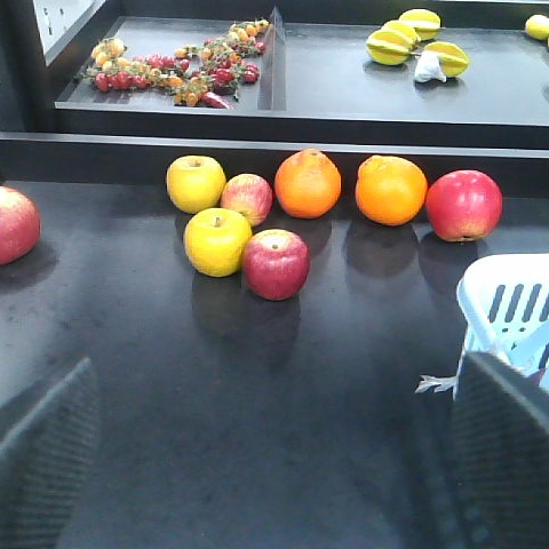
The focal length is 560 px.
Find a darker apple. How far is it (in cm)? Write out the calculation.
Position in the image: (463, 203)
Opposite edges: (426, 205), (501, 205)
Size in pixels = 501 − 426 = 75 px
Actual size ≈ 9.0 cm
Distance from the camera = focal length × actual size ÷ size in pixels = 560 × 9.0 ÷ 75 = 67.2 cm
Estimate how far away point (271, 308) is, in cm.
63.3
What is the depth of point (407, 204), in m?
0.726
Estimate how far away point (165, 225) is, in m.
0.752
